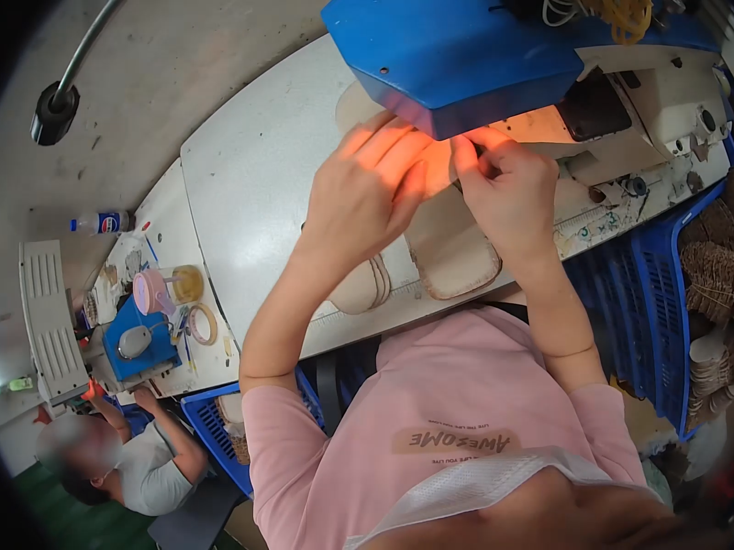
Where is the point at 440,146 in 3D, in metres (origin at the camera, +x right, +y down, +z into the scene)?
(0.055, -0.101, 0.199)

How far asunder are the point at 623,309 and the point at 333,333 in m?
0.748

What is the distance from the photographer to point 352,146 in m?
0.188

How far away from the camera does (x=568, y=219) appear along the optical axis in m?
0.329

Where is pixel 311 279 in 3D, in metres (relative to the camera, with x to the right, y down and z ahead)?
(-0.044, 0.003, 0.222)

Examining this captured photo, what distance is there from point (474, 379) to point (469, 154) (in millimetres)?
232

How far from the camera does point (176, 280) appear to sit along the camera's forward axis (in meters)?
0.518

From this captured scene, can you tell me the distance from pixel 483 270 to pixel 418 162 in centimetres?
14.6

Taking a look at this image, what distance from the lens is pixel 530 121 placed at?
6.97 inches

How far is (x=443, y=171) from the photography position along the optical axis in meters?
0.203

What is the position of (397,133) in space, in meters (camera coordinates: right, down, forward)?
(0.020, -0.099, 0.179)

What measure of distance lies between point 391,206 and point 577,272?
3.066ft

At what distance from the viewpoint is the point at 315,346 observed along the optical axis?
465 millimetres

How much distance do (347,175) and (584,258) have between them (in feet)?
2.769

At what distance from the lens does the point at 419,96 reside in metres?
0.099

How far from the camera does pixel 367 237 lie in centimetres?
20.1

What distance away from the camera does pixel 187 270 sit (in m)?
0.521

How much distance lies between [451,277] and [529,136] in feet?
0.551
